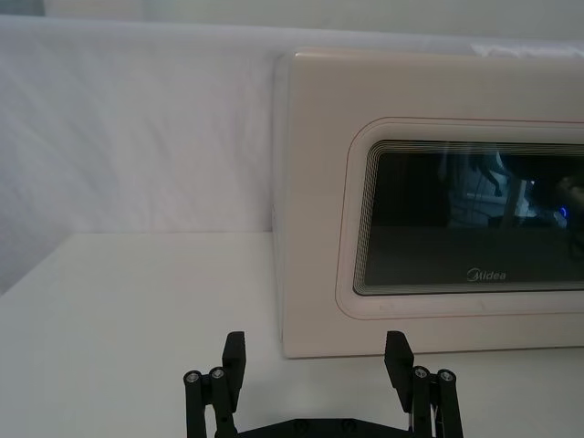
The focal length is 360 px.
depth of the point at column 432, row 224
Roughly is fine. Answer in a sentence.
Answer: Looking through the camera, the point at column 432, row 224 is about 27 centimeters away.
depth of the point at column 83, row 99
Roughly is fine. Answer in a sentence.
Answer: Looking through the camera, the point at column 83, row 99 is about 47 centimeters away.
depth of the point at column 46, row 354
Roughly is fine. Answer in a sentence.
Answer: Looking through the camera, the point at column 46, row 354 is about 31 centimeters away.
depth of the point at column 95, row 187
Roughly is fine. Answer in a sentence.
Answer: Looking through the camera, the point at column 95, row 187 is about 51 centimeters away.
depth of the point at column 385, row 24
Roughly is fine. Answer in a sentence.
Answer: Looking through the camera, the point at column 385, row 24 is about 58 centimeters away.
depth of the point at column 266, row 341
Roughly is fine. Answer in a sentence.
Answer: Looking through the camera, the point at column 266, row 341 is about 35 centimeters away.
